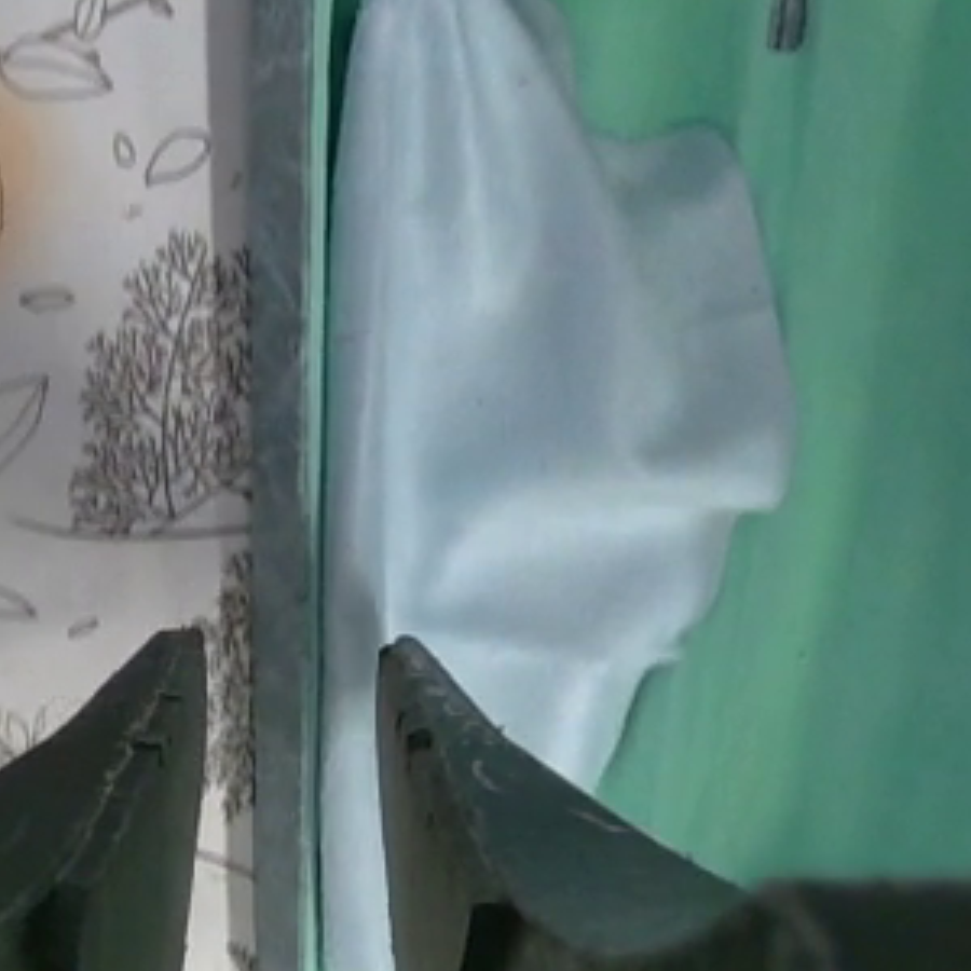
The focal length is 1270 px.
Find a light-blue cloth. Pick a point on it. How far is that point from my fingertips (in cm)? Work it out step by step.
Where the fingertips would meet: pixel (286, 665), depth ≈ 14.9 cm
Light-blue cloth: pixel (561, 406), depth ≈ 16.0 cm
Forward = object depth - fingertip depth = 16.0 - 14.9 = 1.1 cm
Right of the fingertips ≈ 3.5 cm
Down from the fingertips ≈ -3.1 cm
Total distance = √(forward² + right² + down²) = √(1.1² + 3.5² + (-3.1)²) = 4.8 cm
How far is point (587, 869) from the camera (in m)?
0.080
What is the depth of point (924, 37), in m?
0.141
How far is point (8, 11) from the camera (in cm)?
13.2
